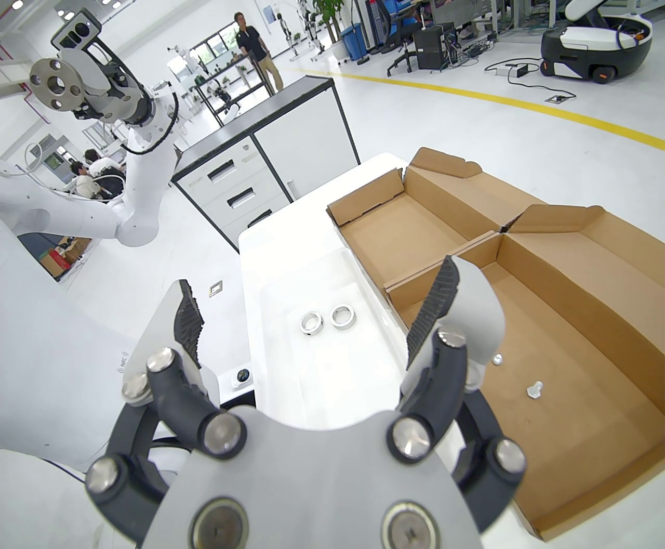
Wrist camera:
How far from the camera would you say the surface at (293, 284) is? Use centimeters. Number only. 51.5
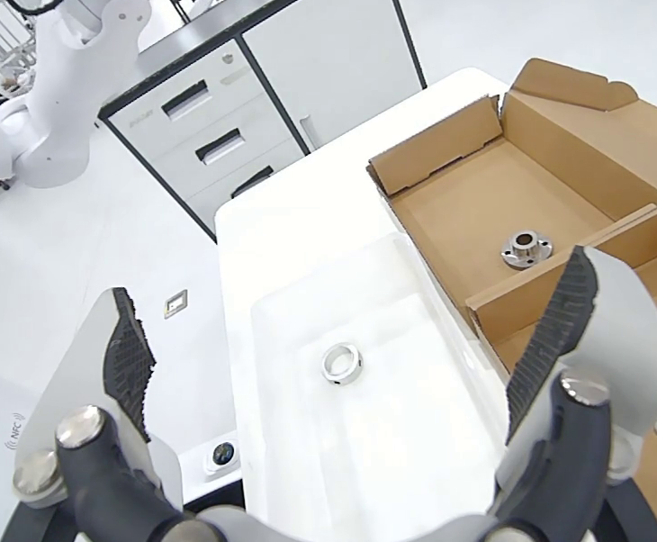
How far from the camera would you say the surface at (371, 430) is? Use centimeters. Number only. 44.7
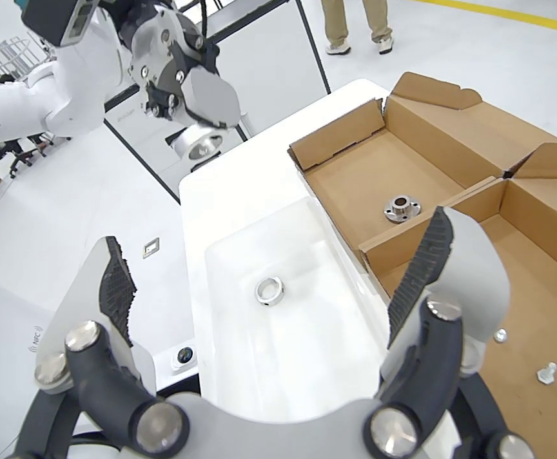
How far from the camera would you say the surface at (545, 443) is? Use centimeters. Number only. 27.4
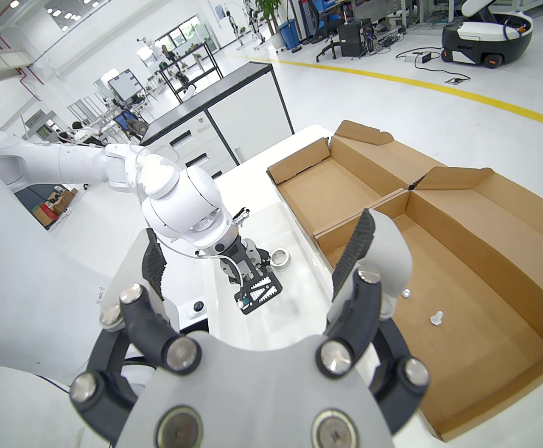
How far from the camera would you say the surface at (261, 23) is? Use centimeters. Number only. 487.9
